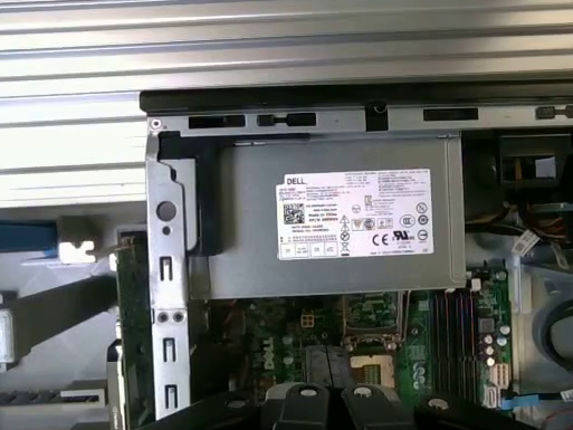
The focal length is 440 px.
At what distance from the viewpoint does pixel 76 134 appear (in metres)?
0.379

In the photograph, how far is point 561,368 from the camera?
372 mm

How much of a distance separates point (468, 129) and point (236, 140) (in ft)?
0.371

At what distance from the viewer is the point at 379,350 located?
36.0 centimetres

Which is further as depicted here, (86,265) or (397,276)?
(86,265)

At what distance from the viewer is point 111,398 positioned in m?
0.299

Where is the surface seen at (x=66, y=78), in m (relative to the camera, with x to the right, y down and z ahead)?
(-0.188, -0.116, 0.379)

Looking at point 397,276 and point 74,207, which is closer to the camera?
point 397,276

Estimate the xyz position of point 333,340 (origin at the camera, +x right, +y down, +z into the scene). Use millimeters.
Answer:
(39, 103, 360)

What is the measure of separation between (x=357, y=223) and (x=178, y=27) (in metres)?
0.260

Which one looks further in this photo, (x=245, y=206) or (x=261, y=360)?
(x=261, y=360)

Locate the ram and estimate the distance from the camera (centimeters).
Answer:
(133,321), 30.9 centimeters

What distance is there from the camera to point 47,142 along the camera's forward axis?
0.379 meters

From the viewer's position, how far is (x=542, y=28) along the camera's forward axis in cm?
36.7

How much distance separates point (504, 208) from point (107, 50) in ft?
1.167

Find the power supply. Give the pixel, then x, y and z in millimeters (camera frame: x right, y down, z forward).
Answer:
(328, 225), at (21, 5, 220)

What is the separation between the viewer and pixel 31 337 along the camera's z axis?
25.2 centimetres

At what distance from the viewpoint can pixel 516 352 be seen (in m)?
0.372

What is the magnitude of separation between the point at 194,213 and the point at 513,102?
6.36 inches
